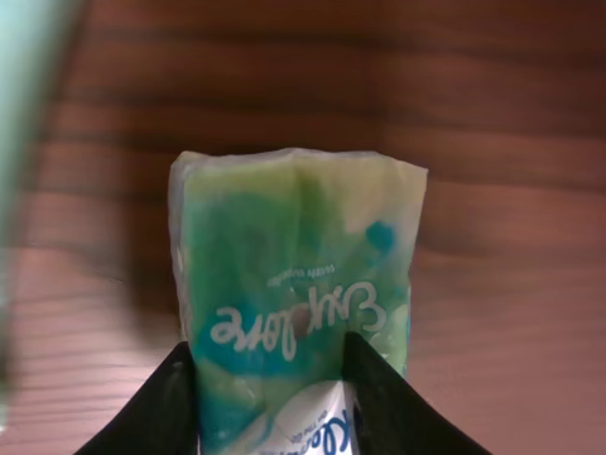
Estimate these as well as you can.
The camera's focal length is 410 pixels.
The green-and-white packet near (297, 253) lies at a distance from the spot at pixel (325, 413) of about 35 mm.
Compared with the spot at pixel (124, 430), the green-and-white packet near (297, 253) is farther from the lens by 29 mm.
Seen from the camera, the brown wooden table near (542, 253) lies at a depth of 124 mm.
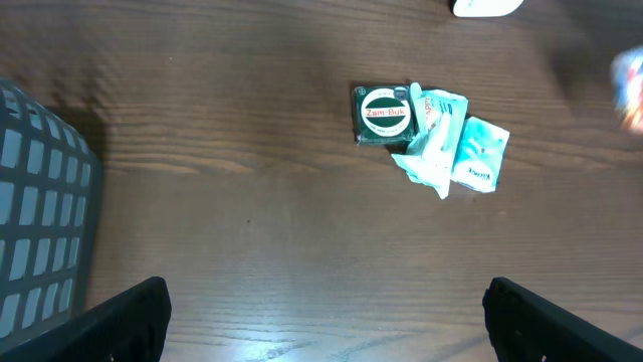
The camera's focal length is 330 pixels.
The spot at pixel (463, 263) lies at a distance from the dark green Zam-Buk tin near (384, 114) of about 192 mm.
Seen from the camera, the spot at pixel (182, 54) lies at a depth of 377 mm.
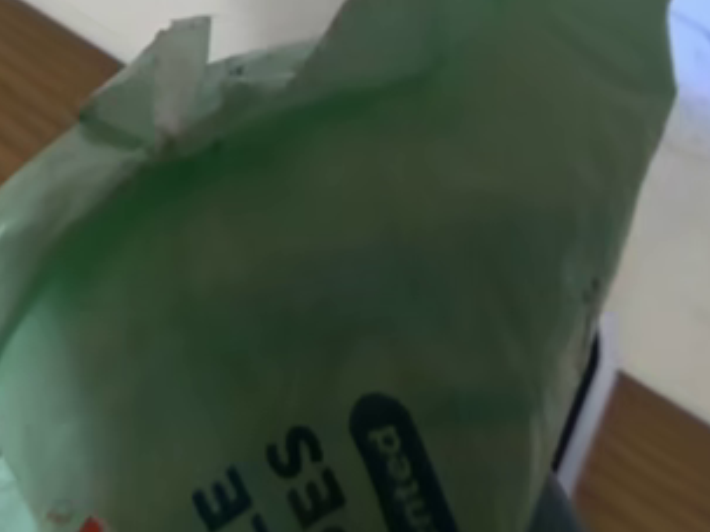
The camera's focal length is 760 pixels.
The spot at pixel (687, 289) lies at a distance from the spot at pixel (439, 411) of about 224 mm.
Seen from the camera, the spot at pixel (617, 432) lies at a depth of 303 mm.
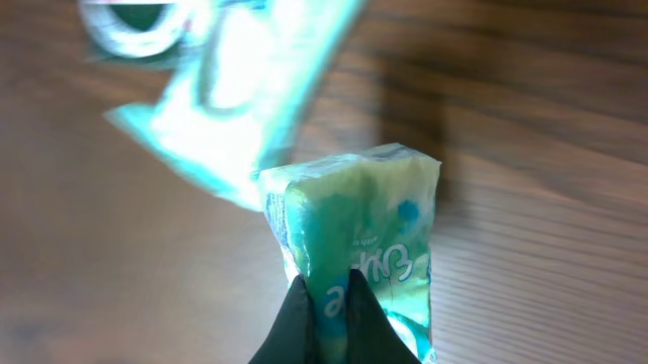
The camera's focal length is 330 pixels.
The spot at pixel (220, 205) lies at a distance from the small green-and-white packet near (354, 216) of about 122 mm.
Seen from the camera, the small green-and-white packet near (354, 216) lies at a depth of 86 mm.
